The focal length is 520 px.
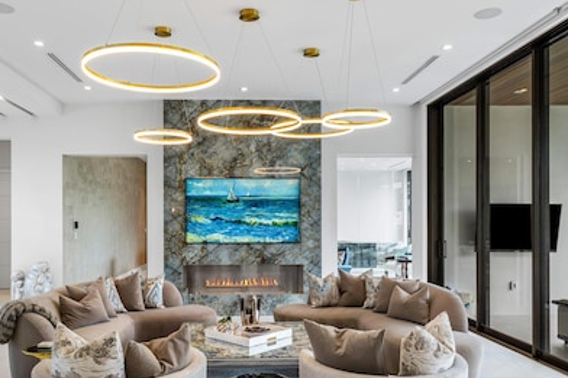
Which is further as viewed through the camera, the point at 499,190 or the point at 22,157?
the point at 22,157

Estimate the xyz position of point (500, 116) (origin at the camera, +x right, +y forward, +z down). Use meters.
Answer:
(2.61, 6.57, -0.86)

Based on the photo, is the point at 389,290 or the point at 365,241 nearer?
the point at 389,290

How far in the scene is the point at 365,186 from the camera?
12238mm

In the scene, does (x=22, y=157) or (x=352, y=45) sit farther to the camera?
(x=22, y=157)

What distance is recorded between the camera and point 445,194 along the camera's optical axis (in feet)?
26.4

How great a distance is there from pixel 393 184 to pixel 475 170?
518 centimetres

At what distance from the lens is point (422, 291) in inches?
207

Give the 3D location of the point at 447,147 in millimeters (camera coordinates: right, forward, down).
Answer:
(2453, 8111, -612)

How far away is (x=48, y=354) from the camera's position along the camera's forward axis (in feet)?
11.8

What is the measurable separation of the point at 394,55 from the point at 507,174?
1926mm

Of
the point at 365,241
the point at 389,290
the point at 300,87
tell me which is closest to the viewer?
the point at 389,290

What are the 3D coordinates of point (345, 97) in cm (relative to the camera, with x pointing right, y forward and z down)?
(95, 837, -141)

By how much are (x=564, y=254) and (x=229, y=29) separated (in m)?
4.00

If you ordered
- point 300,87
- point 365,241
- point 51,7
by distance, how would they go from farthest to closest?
point 365,241
point 300,87
point 51,7

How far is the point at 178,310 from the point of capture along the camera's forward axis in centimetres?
575

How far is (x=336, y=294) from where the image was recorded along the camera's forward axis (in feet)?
20.1

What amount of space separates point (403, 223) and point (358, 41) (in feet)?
21.9

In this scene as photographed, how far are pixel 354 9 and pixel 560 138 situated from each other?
241 cm

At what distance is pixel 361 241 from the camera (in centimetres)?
1211

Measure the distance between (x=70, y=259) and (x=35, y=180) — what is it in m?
1.45

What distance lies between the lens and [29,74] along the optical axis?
664cm

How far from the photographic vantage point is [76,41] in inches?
219
